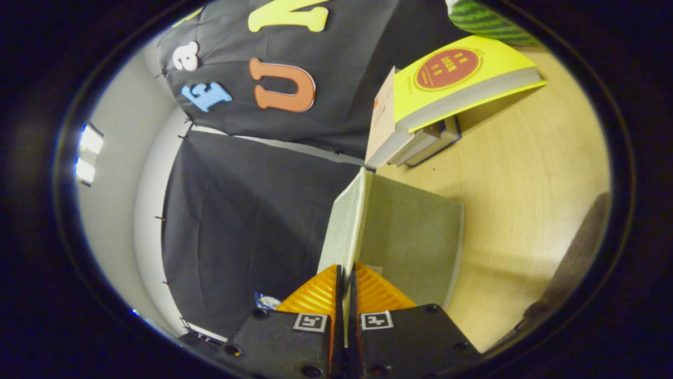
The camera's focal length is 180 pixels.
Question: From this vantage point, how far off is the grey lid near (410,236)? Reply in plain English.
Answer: The grey lid near (410,236) is at a depth of 16.2 cm.

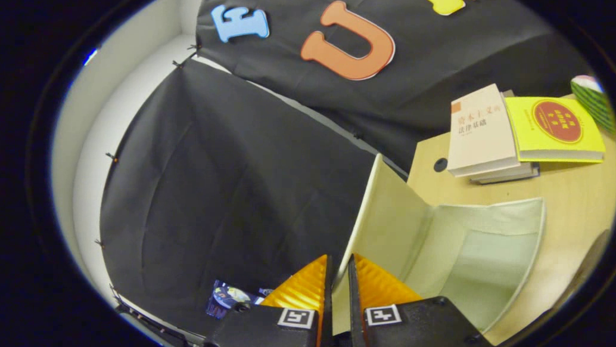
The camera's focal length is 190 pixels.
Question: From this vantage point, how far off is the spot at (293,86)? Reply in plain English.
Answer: The spot at (293,86) is at a depth of 77.4 cm.

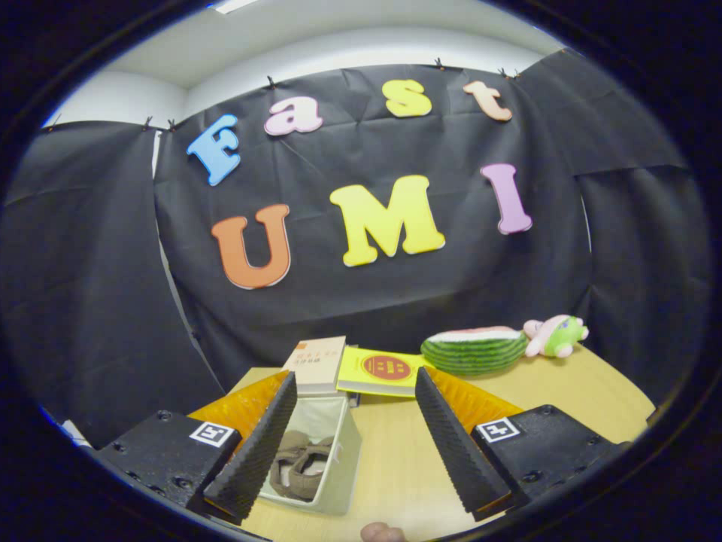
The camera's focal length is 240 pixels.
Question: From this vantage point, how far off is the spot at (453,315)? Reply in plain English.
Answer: The spot at (453,315) is at a depth of 75.4 cm.

